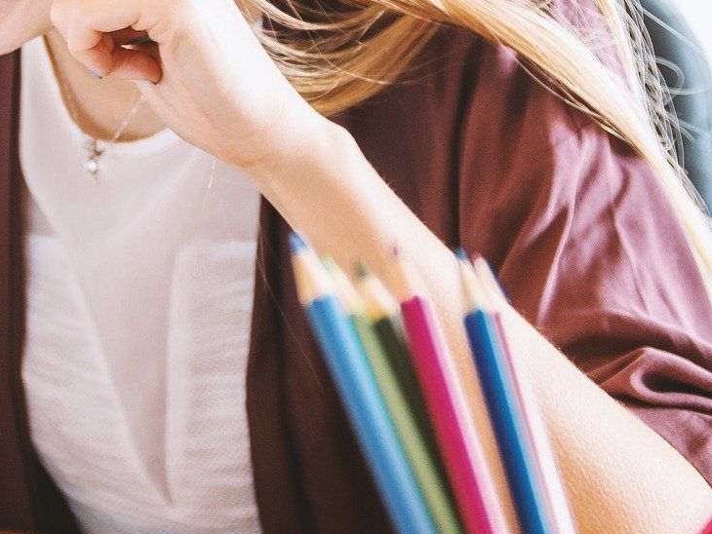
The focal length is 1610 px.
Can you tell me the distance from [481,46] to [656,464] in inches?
13.8

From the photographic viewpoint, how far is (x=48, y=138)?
1.21 metres

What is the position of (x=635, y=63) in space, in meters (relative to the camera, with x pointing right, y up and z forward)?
(0.18, 0.13, 1.08)

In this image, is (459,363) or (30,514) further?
(30,514)

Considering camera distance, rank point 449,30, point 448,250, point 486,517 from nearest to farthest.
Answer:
point 486,517 < point 448,250 < point 449,30

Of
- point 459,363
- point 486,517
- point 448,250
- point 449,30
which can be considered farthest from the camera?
point 449,30

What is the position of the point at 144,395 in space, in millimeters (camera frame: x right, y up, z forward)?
(-153, -93, 1162)

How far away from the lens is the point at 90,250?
1182mm

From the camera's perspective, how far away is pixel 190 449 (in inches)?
45.1

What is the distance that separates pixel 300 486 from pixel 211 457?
0.25 ft

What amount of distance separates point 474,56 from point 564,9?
0.26 feet

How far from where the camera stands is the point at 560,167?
0.97 meters

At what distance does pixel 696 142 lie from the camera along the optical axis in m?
1.08

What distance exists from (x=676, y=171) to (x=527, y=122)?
11 centimetres

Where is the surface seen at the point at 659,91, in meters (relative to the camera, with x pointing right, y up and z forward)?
(0.20, 0.12, 1.08)

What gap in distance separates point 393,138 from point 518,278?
0.51 ft

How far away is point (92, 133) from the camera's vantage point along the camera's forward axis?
1.22 metres

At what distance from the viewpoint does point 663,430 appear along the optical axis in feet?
2.82

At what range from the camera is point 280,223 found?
106 cm

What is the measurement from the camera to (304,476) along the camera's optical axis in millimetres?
1102

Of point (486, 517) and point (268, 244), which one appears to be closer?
point (486, 517)

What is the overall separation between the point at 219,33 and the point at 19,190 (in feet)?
1.49

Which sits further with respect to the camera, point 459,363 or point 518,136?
point 518,136
